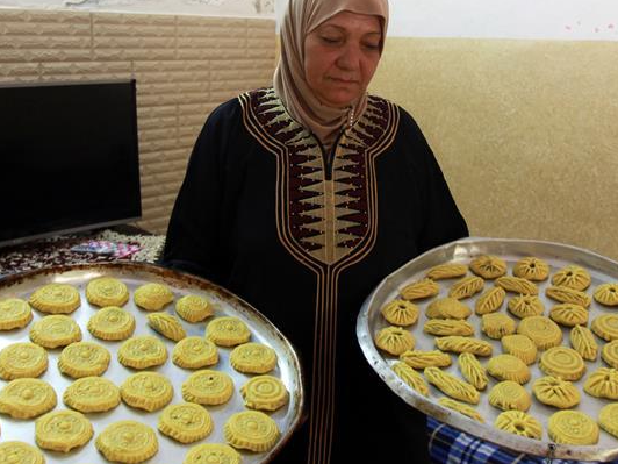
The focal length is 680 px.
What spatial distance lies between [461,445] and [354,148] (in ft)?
3.85

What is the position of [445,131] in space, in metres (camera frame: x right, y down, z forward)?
(0.58, -0.42, 2.90)

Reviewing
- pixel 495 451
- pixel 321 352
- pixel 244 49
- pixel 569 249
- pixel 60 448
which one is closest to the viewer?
pixel 60 448

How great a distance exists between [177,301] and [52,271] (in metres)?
0.25

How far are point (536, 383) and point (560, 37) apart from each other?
1.72 metres

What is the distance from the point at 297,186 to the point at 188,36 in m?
1.96

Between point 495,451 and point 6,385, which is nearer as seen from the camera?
point 6,385

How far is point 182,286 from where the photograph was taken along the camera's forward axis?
1351 mm

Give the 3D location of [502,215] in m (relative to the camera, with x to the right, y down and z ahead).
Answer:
(0.78, -0.07, 2.76)

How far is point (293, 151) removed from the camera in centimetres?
135

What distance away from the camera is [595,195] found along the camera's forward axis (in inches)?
97.1

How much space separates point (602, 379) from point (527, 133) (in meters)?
1.62

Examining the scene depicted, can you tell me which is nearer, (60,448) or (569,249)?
(60,448)

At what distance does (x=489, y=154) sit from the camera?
2762mm

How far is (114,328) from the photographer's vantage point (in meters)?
1.25

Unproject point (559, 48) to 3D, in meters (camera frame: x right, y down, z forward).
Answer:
(0.92, -0.67, 2.50)

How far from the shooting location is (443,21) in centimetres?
284

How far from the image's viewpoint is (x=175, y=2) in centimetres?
299

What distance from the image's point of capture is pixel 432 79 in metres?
2.90

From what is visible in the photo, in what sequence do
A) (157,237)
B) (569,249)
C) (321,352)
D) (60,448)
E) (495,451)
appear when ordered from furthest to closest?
(157,237)
(495,451)
(569,249)
(321,352)
(60,448)

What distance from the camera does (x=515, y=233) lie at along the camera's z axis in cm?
273

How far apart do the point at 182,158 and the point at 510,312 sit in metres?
2.08

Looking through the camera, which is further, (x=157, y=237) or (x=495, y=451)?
(x=157, y=237)
